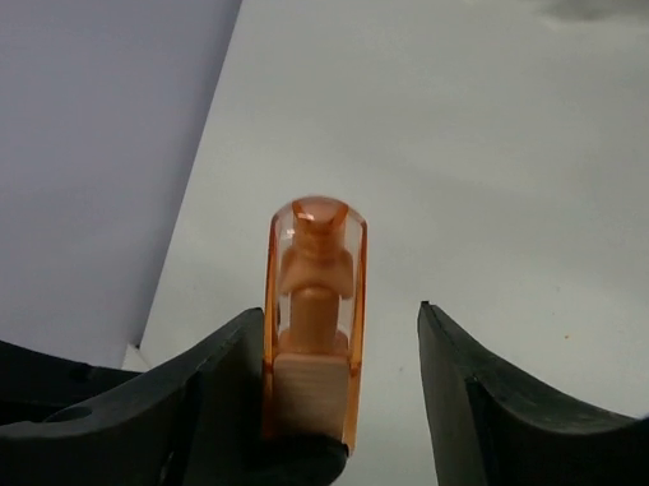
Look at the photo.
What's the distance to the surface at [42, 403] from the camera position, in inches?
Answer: 6.0 inches.
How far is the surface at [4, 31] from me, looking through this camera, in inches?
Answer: 21.3 inches.
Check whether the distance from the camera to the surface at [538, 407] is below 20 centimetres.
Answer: Yes.
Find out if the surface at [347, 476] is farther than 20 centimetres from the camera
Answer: Yes.
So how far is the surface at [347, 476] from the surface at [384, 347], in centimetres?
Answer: 10.0 centimetres.
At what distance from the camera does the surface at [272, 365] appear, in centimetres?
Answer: 12.6 centimetres.
